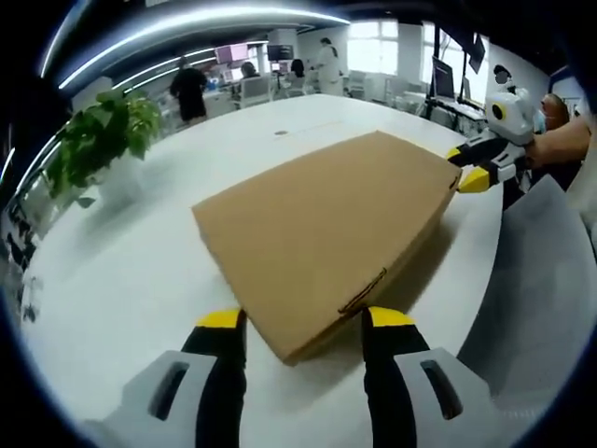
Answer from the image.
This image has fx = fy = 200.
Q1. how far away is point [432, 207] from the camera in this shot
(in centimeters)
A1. about 14.1 centimeters

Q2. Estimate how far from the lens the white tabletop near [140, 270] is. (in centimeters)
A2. about 21.7 centimeters

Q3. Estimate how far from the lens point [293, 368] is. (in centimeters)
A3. about 14.2 centimeters

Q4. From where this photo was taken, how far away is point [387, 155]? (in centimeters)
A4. about 20.6 centimeters

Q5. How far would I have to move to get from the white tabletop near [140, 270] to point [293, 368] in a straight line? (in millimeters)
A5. about 260 millimeters

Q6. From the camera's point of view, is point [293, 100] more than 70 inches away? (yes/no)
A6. no

